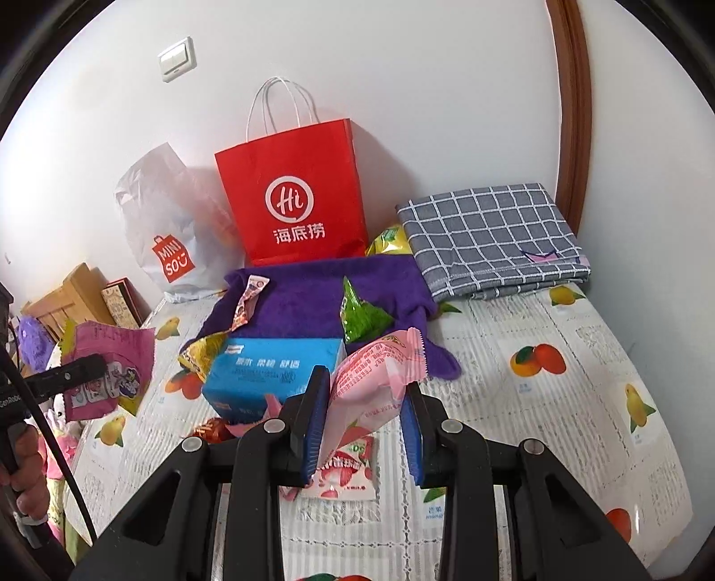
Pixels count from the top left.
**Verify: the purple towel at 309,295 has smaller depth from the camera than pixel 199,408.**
No

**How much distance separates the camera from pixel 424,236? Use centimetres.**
44.8

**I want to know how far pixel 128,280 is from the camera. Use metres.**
0.663

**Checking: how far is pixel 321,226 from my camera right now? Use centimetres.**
45.1

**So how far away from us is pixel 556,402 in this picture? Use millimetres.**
241

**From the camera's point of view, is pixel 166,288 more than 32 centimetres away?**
Yes

